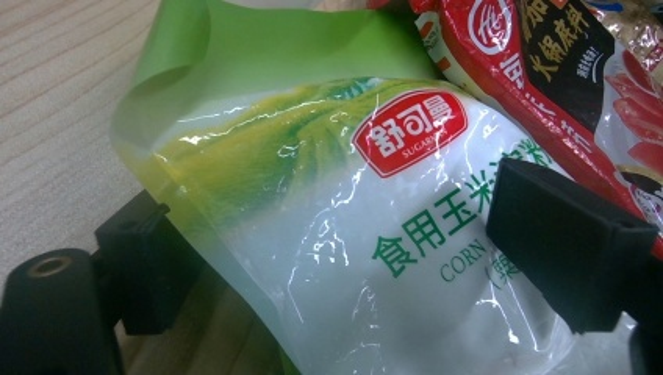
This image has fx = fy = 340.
**Question:** Give the depth of the surface at (133, 114) relative to the camera. Reply in plain English.
**Answer:** The estimated depth of the surface at (133, 114) from the camera is 93 mm.

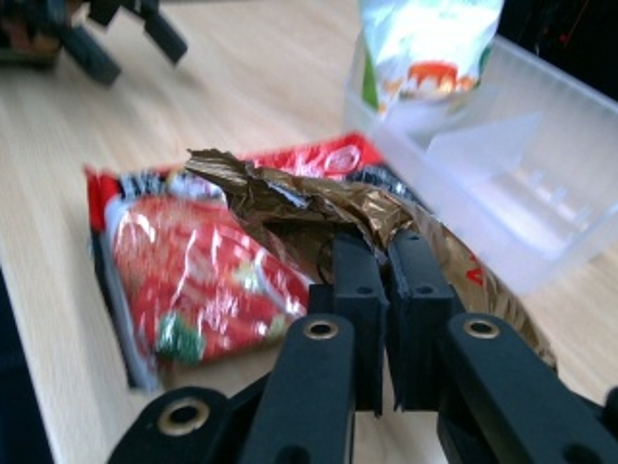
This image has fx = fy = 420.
**Question:** Give the depth of the foil packet located at (319, 203) relative to the camera. Reply in plain English.
**Answer:** The estimated depth of the foil packet located at (319, 203) from the camera is 113 mm.

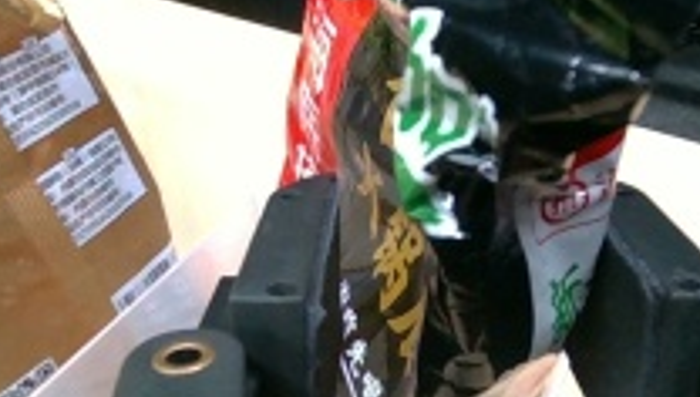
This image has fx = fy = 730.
**Question:** Give the depth of the surface at (109, 58) relative to the camera. Reply in plain English.
**Answer:** The estimated depth of the surface at (109, 58) from the camera is 454 mm.

